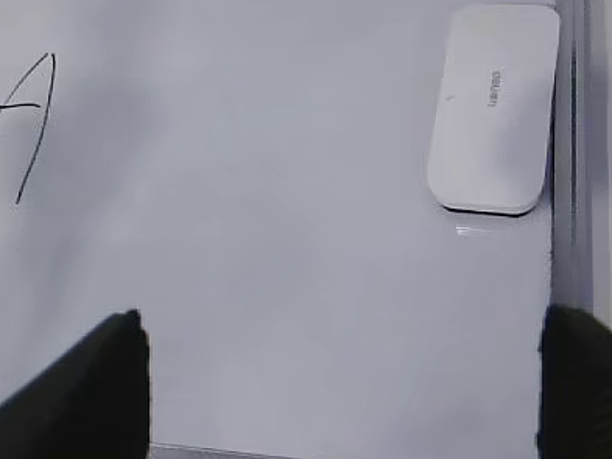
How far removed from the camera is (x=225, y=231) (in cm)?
45.5

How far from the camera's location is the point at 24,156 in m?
0.516

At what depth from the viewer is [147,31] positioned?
536mm

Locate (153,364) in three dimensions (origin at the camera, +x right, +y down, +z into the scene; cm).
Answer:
(-8.4, 7.4, 43.1)

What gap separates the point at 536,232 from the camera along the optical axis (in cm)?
40.4

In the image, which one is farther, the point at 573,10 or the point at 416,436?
the point at 573,10

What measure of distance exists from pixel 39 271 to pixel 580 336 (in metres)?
0.421

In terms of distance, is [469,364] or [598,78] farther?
[598,78]

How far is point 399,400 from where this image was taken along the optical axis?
38.9cm

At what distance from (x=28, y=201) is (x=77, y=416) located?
43.4cm

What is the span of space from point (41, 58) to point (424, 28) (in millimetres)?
271

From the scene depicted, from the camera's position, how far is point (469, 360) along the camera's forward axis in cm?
38.7

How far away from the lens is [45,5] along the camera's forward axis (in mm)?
571

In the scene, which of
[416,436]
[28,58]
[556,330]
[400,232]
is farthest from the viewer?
[28,58]

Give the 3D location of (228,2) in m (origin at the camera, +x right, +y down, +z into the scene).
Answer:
(-0.054, -0.158, 0.529)

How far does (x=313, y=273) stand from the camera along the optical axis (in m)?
0.429

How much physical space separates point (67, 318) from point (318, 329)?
0.494ft

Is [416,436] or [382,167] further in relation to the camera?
[382,167]

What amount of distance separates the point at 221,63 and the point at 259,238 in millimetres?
135

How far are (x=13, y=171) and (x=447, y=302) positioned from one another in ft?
0.977

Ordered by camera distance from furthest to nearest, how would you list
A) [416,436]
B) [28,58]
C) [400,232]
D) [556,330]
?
1. [28,58]
2. [400,232]
3. [416,436]
4. [556,330]

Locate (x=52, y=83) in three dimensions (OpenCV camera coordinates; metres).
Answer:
(-0.175, -0.102, 0.537)

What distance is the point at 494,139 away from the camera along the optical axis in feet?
1.306
